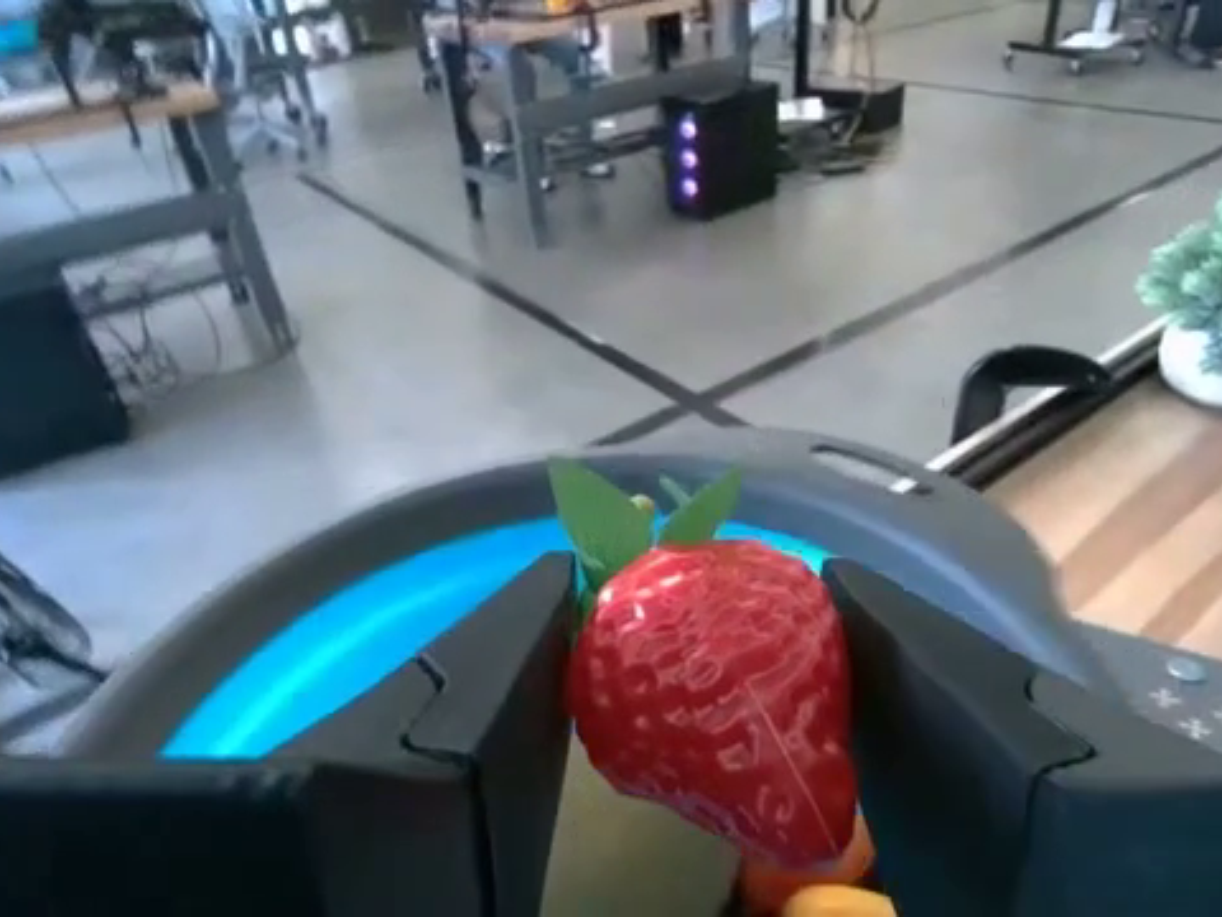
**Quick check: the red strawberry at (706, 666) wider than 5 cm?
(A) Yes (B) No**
B

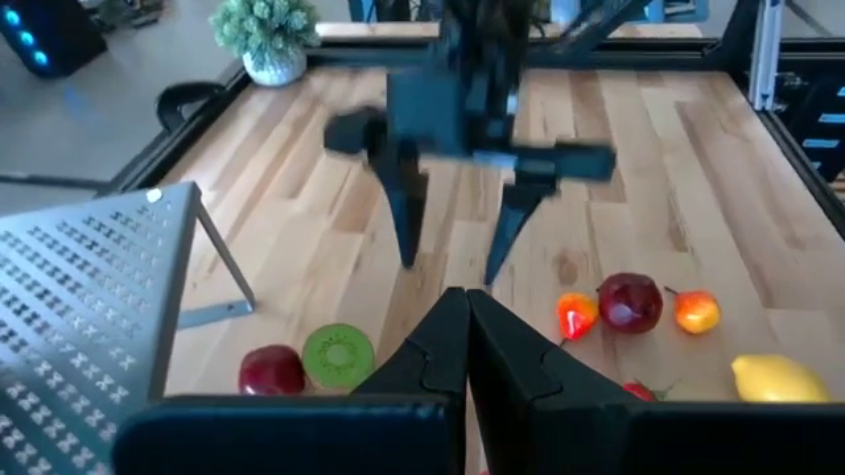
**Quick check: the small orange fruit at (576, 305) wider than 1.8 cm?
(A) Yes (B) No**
A

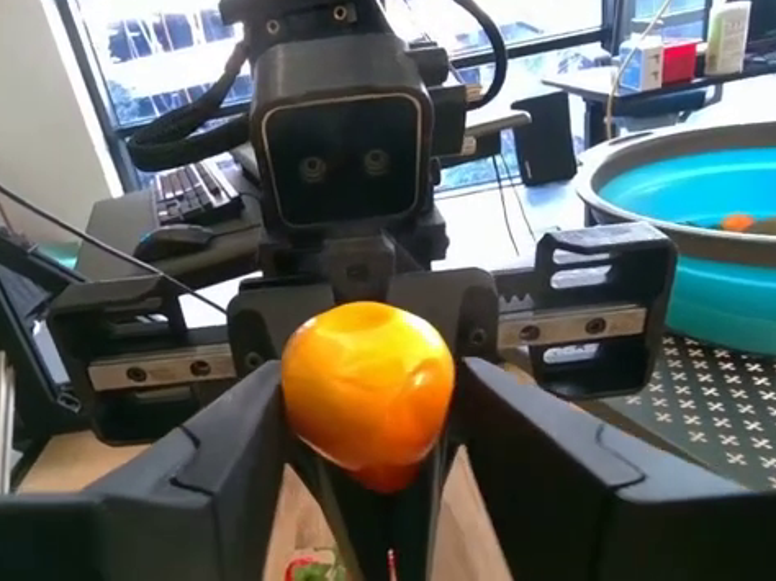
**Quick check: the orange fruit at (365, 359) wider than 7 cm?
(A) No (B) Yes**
A

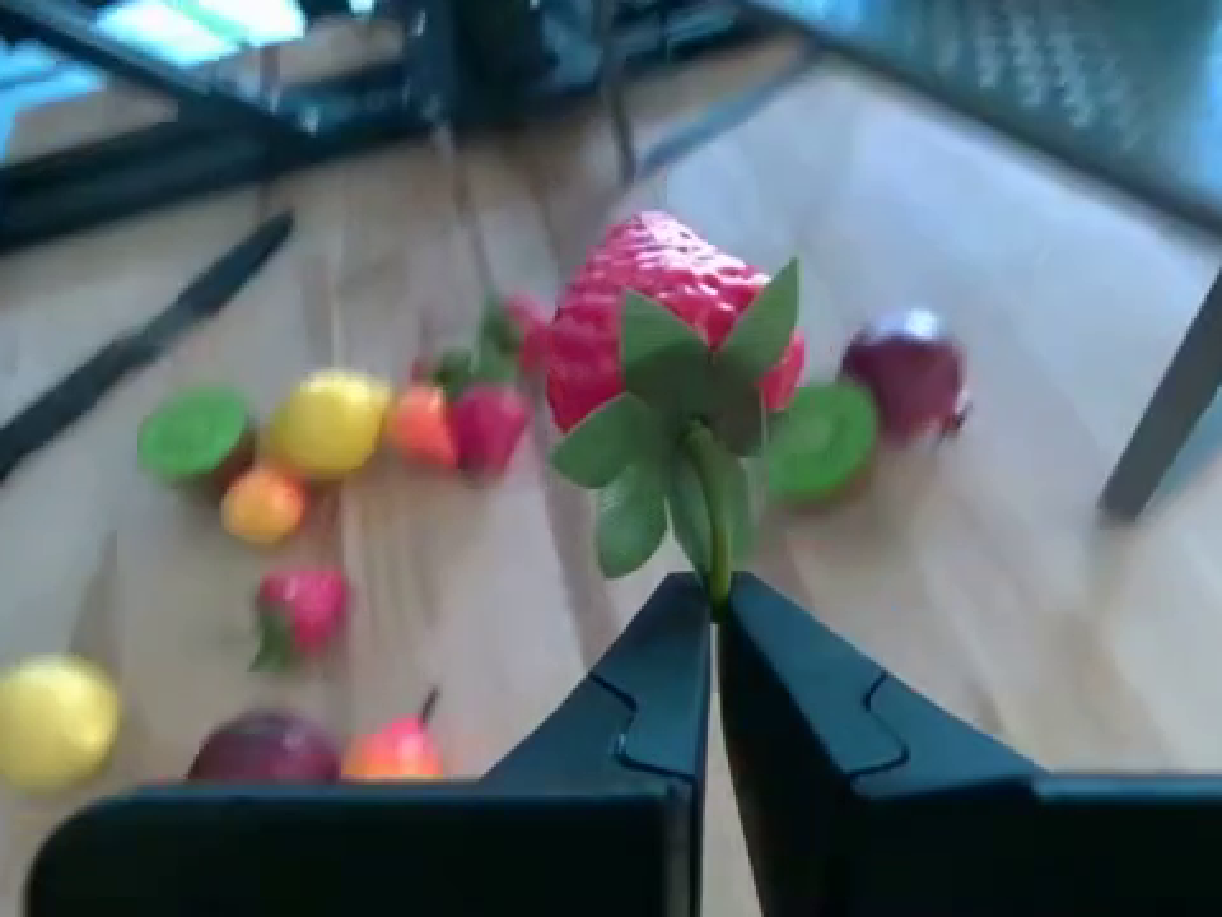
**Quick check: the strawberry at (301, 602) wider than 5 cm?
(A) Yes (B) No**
B

